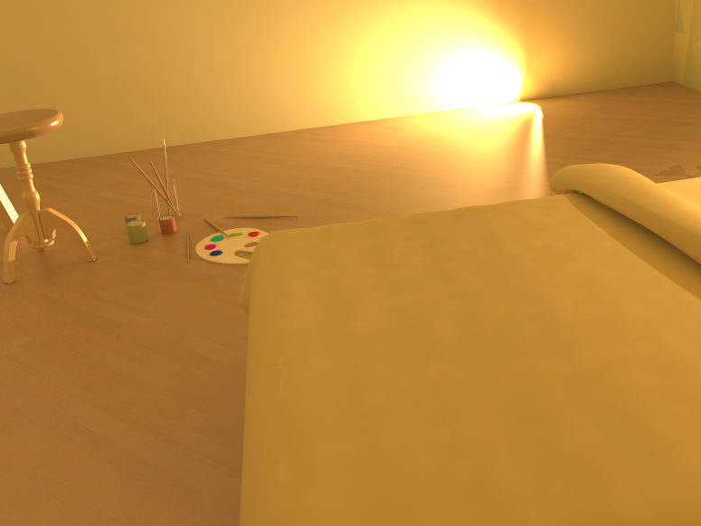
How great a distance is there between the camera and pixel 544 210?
68.6 inches

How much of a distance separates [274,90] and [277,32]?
315 mm

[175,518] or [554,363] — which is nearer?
[554,363]

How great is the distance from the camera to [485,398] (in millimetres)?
1101

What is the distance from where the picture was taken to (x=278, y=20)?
4314 mm

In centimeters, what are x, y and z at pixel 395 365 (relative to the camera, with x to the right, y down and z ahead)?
(7, 15, 120)

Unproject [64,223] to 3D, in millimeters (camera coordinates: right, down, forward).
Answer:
(-1043, -145, 2877)

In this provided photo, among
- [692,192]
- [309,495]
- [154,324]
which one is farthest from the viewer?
[154,324]

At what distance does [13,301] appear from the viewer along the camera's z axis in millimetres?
2661

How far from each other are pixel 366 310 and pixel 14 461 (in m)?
0.97

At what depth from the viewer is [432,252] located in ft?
5.22

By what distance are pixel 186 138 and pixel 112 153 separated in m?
0.43

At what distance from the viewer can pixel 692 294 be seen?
132cm

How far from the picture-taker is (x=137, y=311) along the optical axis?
2485mm

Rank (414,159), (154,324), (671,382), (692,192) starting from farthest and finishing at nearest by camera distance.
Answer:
(414,159) > (154,324) > (692,192) > (671,382)

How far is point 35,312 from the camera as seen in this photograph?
8.38ft

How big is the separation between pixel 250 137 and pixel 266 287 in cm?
310

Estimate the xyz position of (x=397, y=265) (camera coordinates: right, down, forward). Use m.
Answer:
(0.09, 0.01, 1.54)

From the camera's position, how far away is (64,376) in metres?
2.15

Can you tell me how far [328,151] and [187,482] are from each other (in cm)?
258

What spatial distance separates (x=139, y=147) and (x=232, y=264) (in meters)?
2.01

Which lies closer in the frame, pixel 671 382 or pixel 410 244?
pixel 671 382

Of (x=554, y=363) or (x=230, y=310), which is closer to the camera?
(x=554, y=363)
